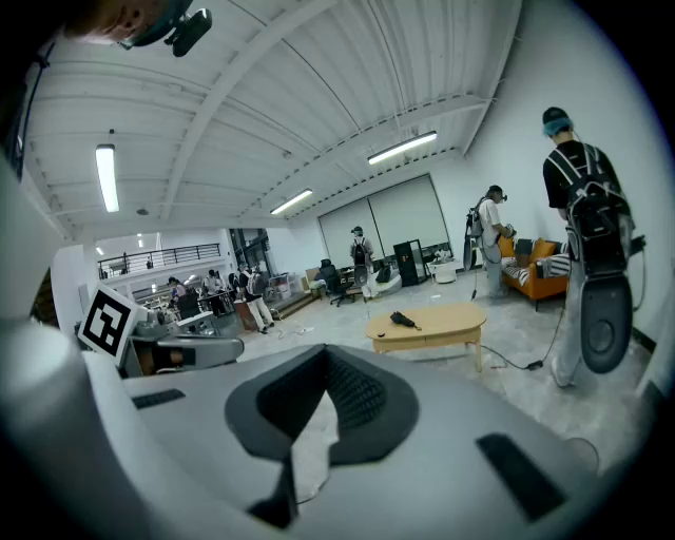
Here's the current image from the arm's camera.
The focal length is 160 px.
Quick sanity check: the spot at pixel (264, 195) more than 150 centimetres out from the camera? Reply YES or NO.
YES
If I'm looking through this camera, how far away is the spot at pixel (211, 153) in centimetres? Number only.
158
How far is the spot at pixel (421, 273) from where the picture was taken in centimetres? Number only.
360
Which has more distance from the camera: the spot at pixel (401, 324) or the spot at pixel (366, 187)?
spot at pixel (366, 187)
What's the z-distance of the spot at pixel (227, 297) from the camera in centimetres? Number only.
490
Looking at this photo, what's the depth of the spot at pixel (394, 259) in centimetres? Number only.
427
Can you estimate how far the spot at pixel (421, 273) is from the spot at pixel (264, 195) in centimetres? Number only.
416
